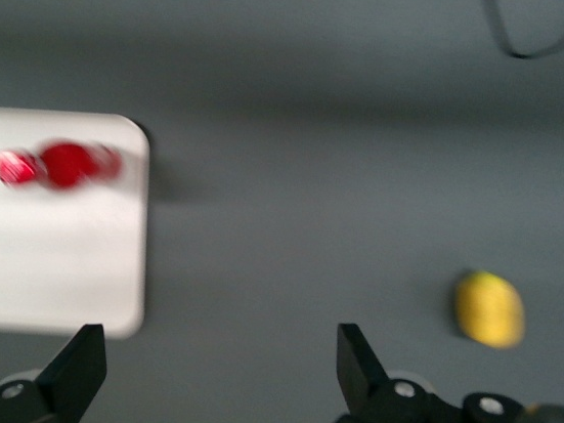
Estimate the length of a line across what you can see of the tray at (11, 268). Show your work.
Physical span ≈ 27.6 cm
Edge pixels: (19, 331), (32, 110)
Apparent span = √((32 - 19)² + (331 - 110)²) = 221 px
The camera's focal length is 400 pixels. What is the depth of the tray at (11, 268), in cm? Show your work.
Distance from the camera = focal length · physical span / apparent span = 400 · 27.6 / 221 = 50.0 cm
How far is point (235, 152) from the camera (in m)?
0.476
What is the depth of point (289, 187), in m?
0.479
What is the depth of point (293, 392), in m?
0.503
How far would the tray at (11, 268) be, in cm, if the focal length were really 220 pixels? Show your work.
Distance from the camera = focal length · physical span / apparent span = 220 · 27.6 / 221 = 27.5 cm
